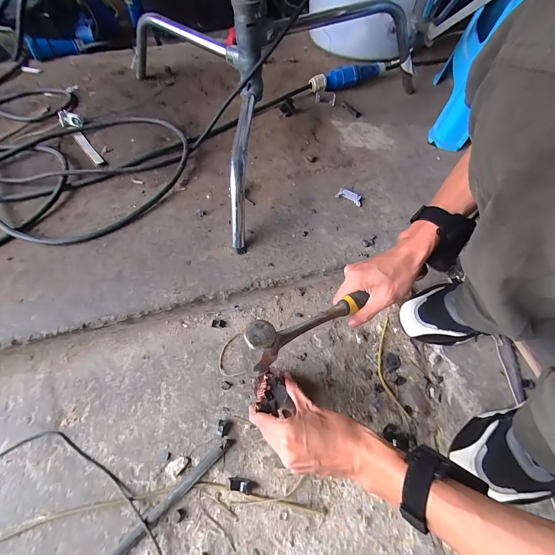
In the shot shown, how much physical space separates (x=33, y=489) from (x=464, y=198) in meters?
0.70

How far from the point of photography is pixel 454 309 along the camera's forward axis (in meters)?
0.45

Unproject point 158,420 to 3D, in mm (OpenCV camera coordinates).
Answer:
(-182, 219, 420)

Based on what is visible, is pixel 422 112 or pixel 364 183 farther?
pixel 422 112

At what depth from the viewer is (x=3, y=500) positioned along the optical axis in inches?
14.67

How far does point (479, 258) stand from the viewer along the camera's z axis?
24.9cm

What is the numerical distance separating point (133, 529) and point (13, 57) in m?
1.42

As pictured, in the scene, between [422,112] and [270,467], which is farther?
[422,112]

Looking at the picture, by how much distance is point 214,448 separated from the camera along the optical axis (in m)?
0.40

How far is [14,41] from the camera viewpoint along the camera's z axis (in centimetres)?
91.3

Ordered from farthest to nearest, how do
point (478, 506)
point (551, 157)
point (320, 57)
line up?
1. point (320, 57)
2. point (478, 506)
3. point (551, 157)

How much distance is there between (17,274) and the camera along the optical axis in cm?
48.9

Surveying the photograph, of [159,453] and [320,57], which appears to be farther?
[320,57]

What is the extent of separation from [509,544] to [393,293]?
0.23 m

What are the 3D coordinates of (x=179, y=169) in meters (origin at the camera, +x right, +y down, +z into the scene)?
(-0.212, -0.234, 0.596)

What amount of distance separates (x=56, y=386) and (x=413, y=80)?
110.6cm

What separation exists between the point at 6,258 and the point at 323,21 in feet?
2.60

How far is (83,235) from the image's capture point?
51.8 centimetres

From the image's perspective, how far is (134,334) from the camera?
1.582 ft

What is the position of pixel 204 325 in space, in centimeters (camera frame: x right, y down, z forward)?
(-13.2, 8.7, 49.5)

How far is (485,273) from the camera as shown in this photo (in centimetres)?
26.7

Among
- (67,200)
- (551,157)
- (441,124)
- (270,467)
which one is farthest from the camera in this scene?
(441,124)

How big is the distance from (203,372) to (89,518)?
8.89 inches
